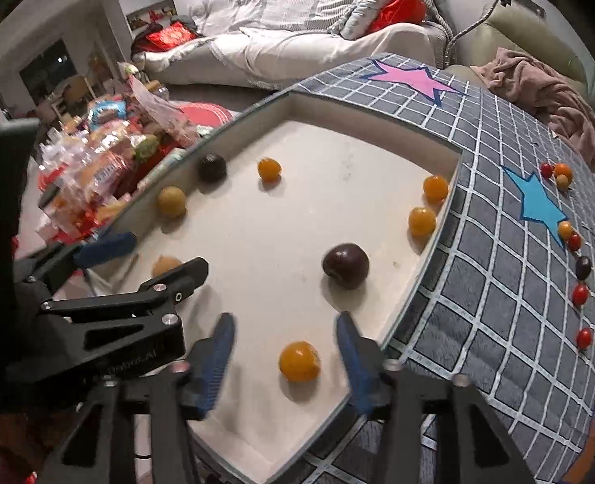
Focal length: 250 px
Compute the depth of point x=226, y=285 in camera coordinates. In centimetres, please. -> 16.0
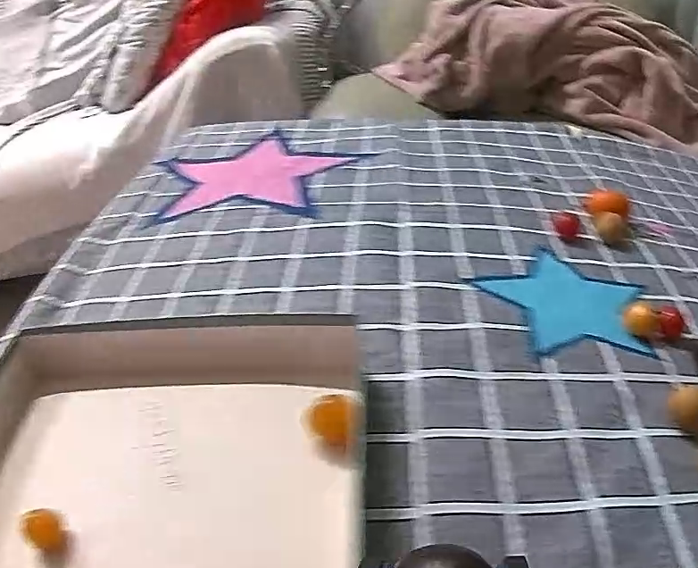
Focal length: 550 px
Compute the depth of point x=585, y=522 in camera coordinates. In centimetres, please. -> 20.5
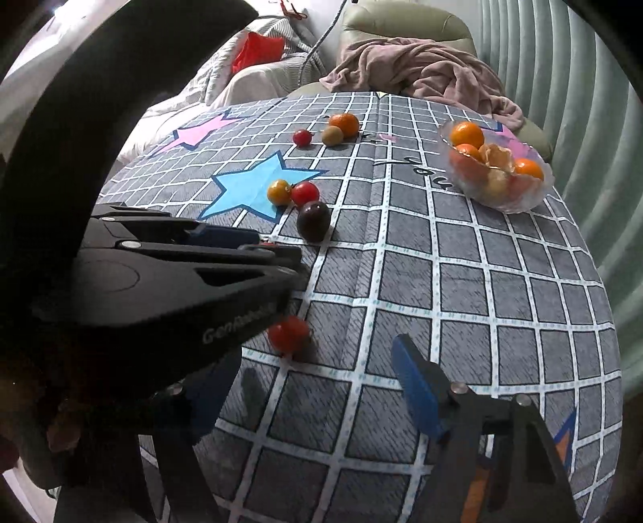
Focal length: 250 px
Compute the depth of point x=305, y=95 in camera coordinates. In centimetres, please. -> 45.5
